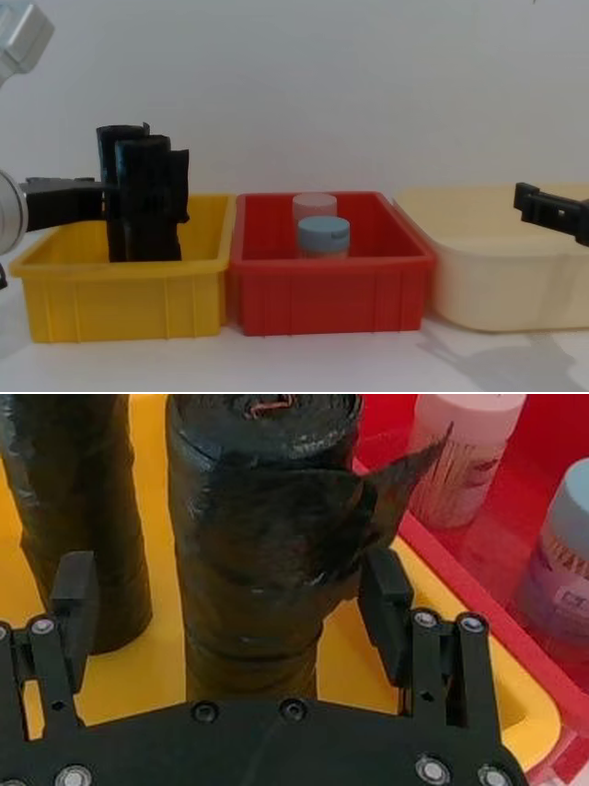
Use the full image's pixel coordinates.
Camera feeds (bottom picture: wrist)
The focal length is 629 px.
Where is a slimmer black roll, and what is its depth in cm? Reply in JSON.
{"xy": [54, 446], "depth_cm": 20.2}
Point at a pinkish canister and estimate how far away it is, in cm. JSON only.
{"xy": [469, 439], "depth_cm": 30.6}
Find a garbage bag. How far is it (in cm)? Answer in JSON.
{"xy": [265, 502], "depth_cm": 14.0}
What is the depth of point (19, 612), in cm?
30.7
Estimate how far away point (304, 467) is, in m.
0.137
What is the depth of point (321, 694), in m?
0.273
